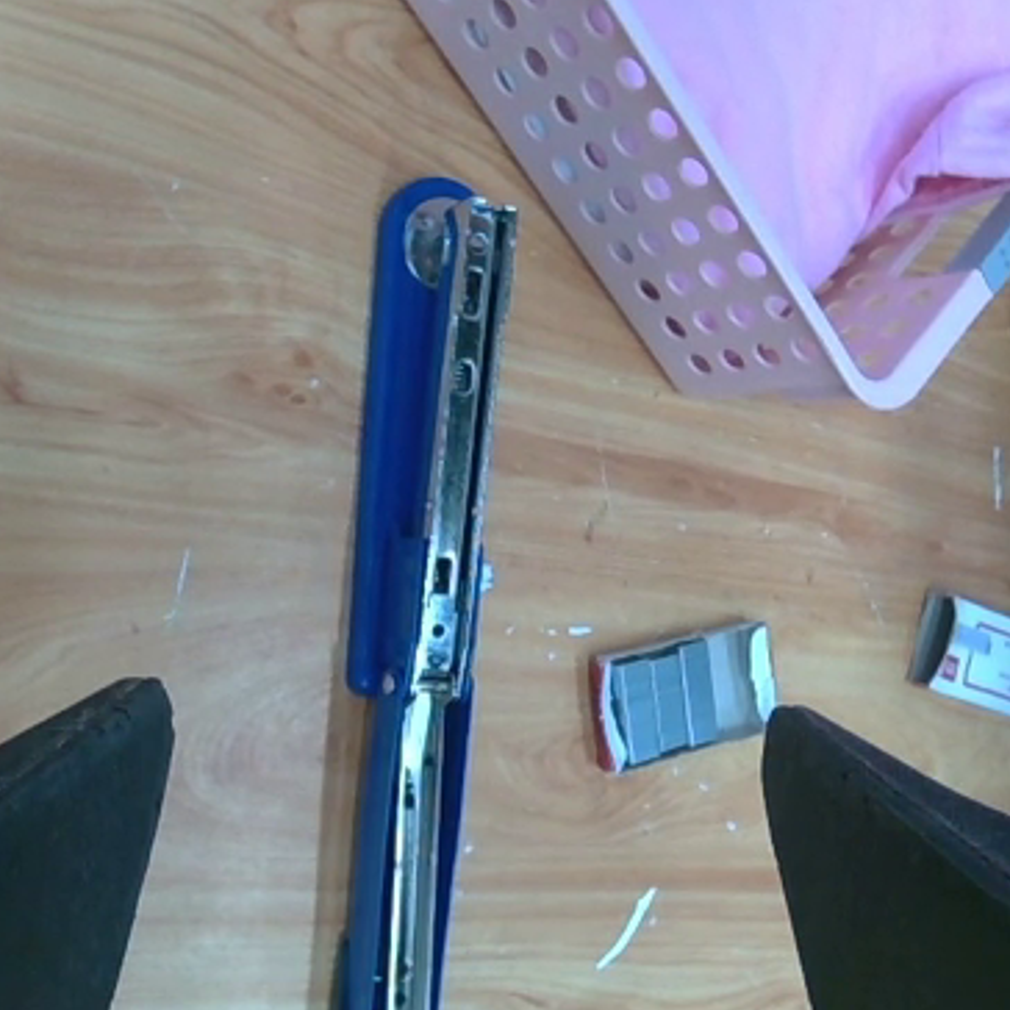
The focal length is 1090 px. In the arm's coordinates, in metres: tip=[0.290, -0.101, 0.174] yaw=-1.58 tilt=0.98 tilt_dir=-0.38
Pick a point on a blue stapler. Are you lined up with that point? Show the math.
Blue stapler: at (445, 245)
Going straight down, the gripper lands at: (176, 652)
Offset right in the image ≈ 0.066 m
Offset up in the image ≈ 0.116 m
Image right, in the arm's axes = (cos(yaw), sin(yaw)) = (cos(-1.58), sin(-1.58)) = (-0.009, -1.000)
Image up, in the arm's axes = (-sin(yaw), cos(yaw)) = (1.000, -0.009)
Move = offset right · image right + offset up · image up = 0.066 · (-0.009, -1.000) + 0.116 · (1.000, -0.009) = (0.115, -0.067) m
Target = tip + move = (0.290, -0.101) + (0.115, -0.067) = (0.405, -0.168) m
Distance to move = √(0.115² + (-0.067)²) = 0.133 m
Lined up (within 0.02 m)? 0.133 ≥ 0.02, so no
